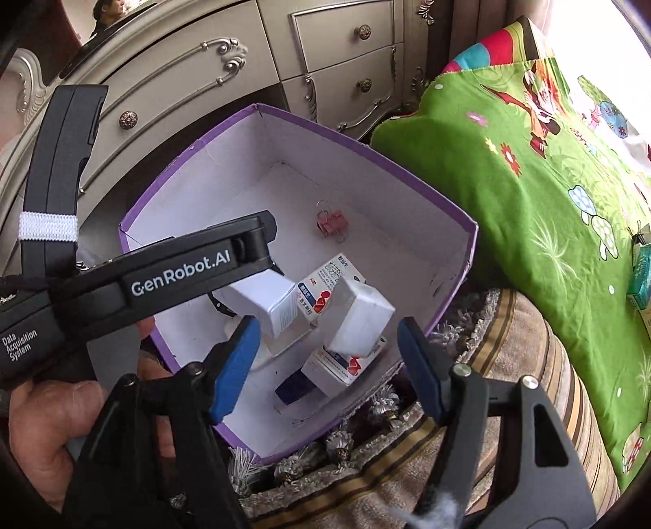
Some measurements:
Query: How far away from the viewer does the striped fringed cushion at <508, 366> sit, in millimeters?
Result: 102 mm
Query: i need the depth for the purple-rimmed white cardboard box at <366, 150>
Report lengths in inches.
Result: 8.3 in
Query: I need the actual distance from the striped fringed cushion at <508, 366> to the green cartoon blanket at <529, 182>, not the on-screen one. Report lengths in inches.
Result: 7.1 in
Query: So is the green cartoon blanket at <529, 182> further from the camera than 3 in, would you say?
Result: yes
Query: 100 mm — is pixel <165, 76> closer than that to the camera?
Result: no
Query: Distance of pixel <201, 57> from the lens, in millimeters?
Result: 224 mm
